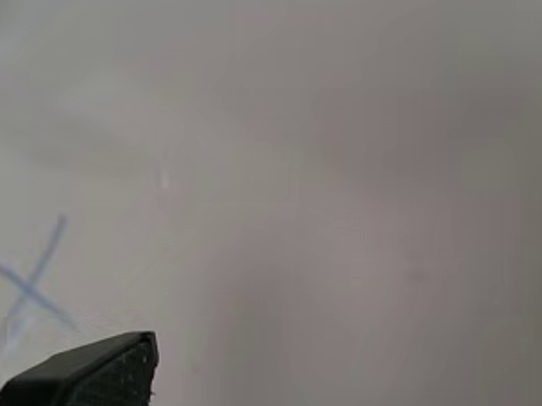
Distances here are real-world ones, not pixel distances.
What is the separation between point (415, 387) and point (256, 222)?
49 millimetres

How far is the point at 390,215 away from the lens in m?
0.143

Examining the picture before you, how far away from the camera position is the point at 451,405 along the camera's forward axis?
0.387ft

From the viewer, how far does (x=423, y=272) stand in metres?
0.134

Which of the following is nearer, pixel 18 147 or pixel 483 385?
pixel 483 385

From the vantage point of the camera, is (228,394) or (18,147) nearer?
(228,394)

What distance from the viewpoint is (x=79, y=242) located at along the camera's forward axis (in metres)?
0.153

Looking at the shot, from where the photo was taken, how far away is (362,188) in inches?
5.84

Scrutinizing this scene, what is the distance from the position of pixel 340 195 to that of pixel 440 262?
0.026 metres

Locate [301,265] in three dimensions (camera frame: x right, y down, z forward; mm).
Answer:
(6, 13, 140)

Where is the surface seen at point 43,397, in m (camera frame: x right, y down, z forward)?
(-0.023, 0.020, 0.074)

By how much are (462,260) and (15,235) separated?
9.5cm

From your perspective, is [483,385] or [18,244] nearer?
[483,385]

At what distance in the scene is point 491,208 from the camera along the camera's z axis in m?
0.139

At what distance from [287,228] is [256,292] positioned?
0.016 m

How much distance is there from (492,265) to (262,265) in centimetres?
4.5

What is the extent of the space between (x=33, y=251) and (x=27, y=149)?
0.029 m

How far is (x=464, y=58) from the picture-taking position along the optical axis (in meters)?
0.162

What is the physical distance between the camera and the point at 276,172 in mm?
155

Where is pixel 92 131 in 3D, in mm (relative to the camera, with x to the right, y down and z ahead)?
(-41, -16, 172)

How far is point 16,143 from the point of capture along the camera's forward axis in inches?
6.81
